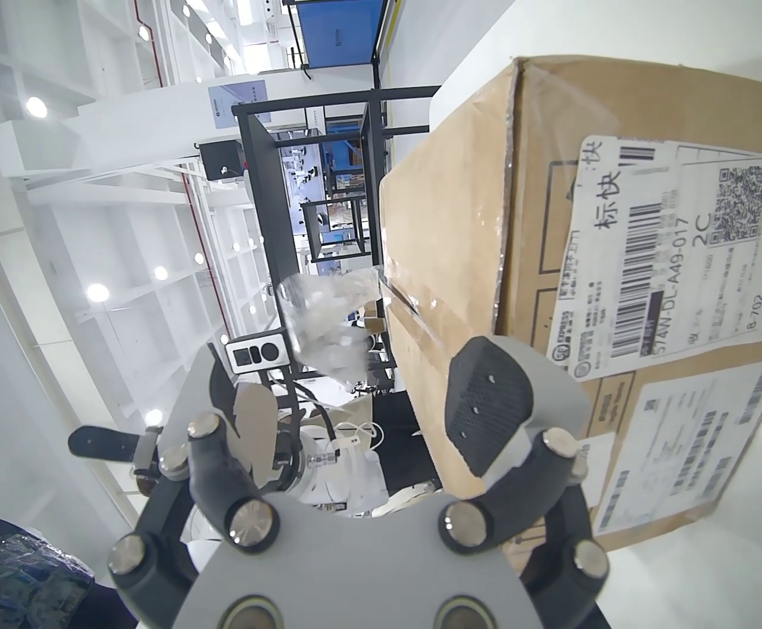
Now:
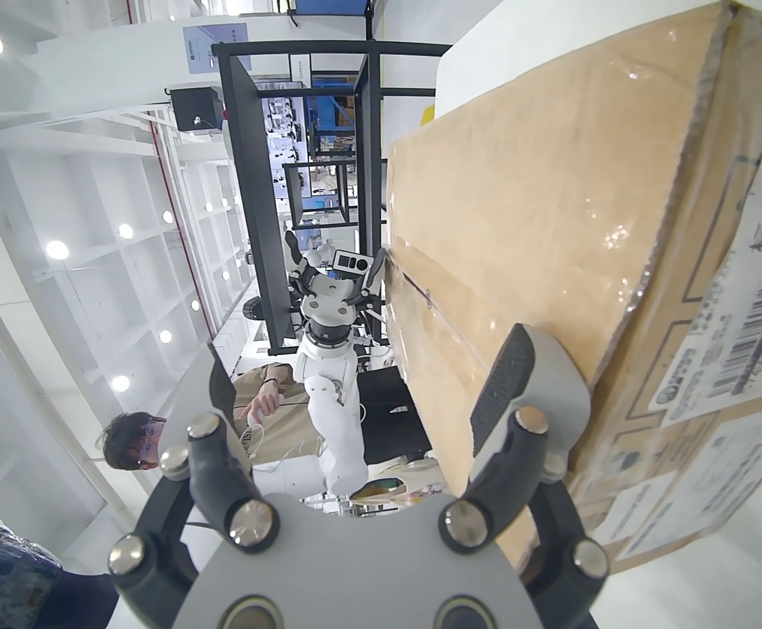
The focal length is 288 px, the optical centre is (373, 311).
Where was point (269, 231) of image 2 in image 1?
[288, 265]
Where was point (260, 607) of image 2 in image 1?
on the gripper
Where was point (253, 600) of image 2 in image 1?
on the gripper
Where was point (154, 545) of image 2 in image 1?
on the gripper
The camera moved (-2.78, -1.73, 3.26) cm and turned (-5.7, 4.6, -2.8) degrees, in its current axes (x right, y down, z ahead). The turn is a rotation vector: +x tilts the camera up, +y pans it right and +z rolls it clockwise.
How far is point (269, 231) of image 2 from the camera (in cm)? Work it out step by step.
Same point in image 1: (288, 265)
Lens distortion: small
Without the rotation = (288, 265) rotated by (5.7, -4.6, 2.8) degrees = (263, 228)
Parallax in x = 263 − 269 = -6 px, too small to triangulate
Depth ≈ 90.1 cm
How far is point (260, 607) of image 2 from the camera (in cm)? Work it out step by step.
Same point in image 1: it moves with the camera, so can't triangulate
Depth ≈ 5.0 cm
